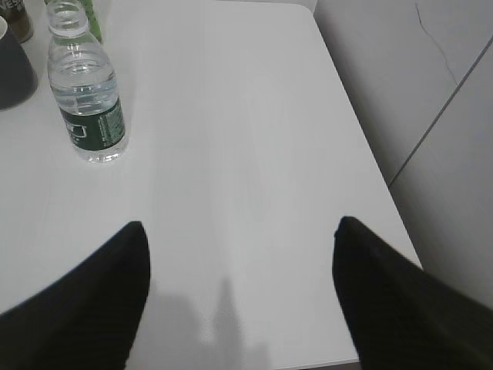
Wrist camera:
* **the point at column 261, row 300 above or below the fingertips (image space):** below
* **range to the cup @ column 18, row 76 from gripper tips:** 43.0 cm
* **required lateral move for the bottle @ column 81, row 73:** left
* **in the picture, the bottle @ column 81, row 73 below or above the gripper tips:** above
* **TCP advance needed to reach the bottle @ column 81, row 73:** 24.3 cm
